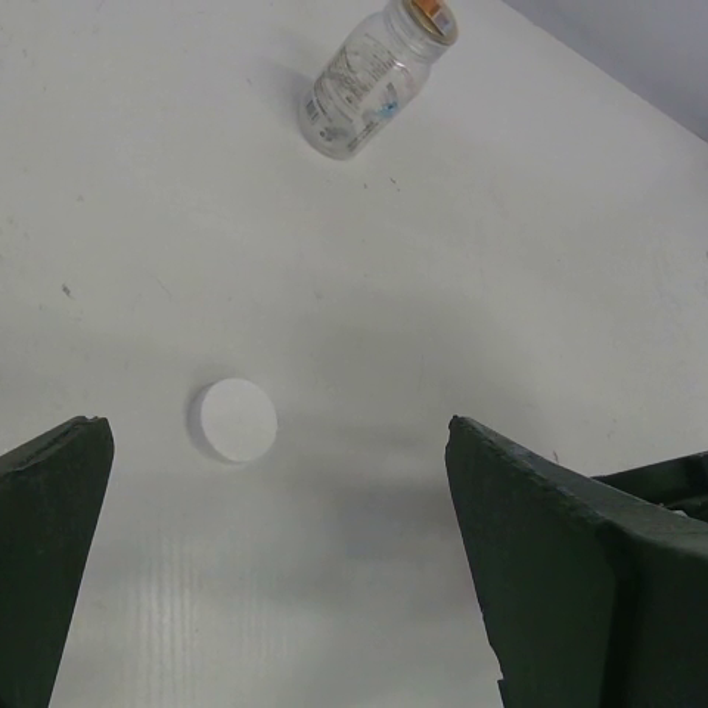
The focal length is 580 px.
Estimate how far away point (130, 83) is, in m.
0.30
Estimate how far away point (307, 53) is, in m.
0.39
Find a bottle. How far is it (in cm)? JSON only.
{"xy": [381, 67], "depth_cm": 30.7}
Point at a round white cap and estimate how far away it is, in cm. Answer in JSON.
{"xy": [233, 416], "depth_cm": 25.9}
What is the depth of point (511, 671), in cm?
10.7
